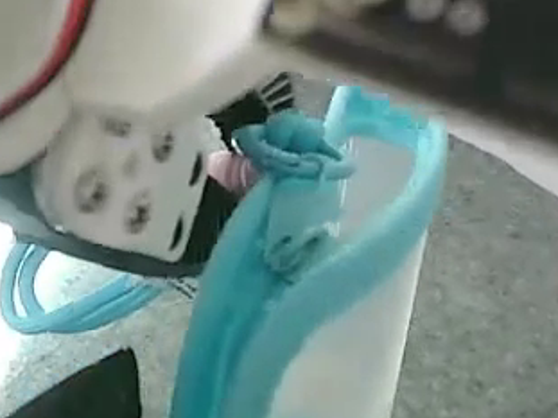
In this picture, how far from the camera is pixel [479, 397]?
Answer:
about 37.5 centimeters
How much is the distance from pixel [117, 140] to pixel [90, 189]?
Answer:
about 0.7 centimeters
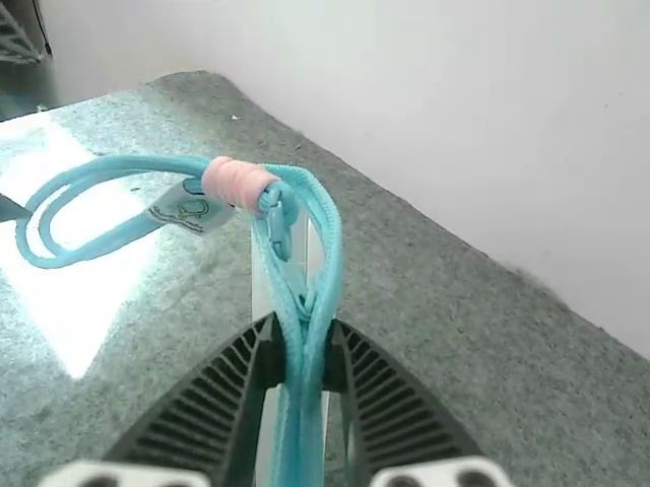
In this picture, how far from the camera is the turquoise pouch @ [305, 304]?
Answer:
about 13.9 centimeters
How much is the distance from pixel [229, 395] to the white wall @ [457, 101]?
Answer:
about 38.7 centimeters
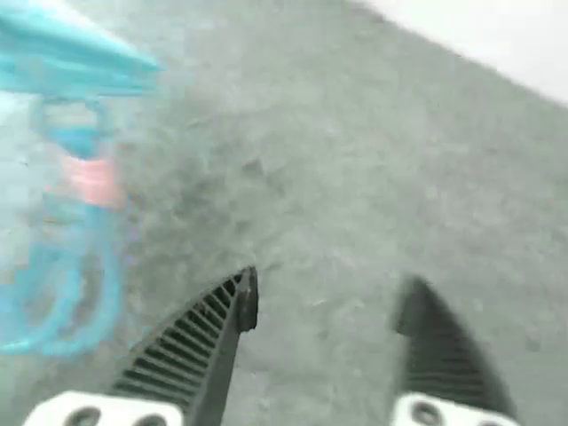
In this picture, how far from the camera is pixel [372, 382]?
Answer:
about 25.9 centimeters
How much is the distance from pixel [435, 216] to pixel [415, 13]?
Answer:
about 21.5 centimeters
